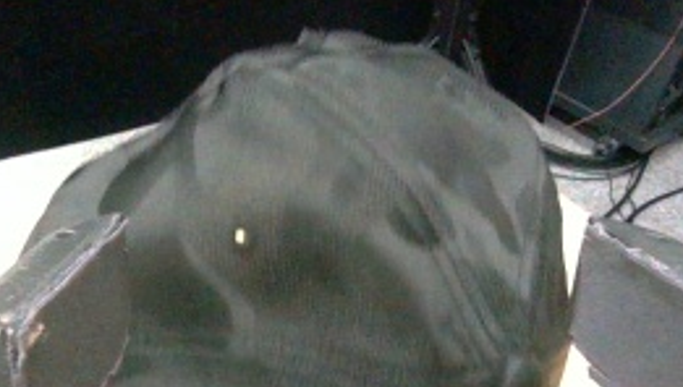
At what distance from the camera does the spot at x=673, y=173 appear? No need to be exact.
About 1.72 m.
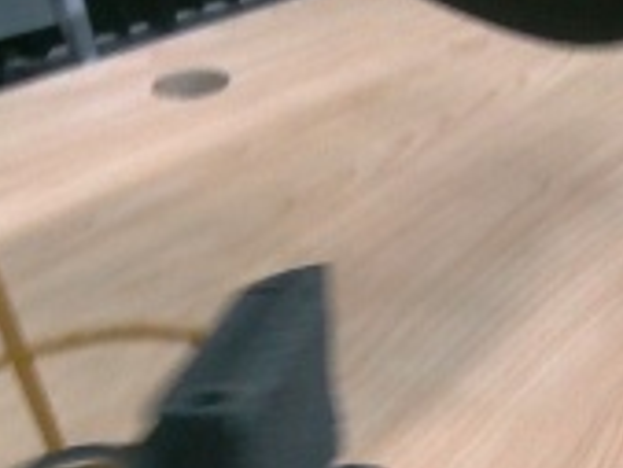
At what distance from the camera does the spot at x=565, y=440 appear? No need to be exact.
About 0.26 m.
